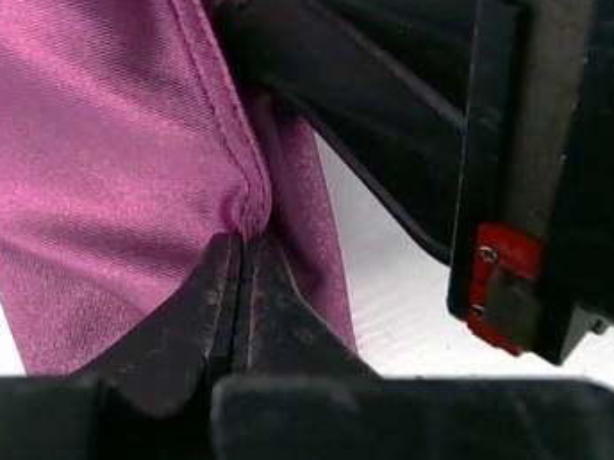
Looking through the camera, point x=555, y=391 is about 34 mm away.
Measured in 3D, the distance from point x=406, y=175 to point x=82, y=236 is 81 mm.
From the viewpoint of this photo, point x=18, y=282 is 166 mm away.
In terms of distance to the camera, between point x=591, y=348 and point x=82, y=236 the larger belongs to point x=591, y=348.
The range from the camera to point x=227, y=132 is 150 mm.
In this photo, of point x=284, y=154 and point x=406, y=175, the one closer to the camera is point x=406, y=175.
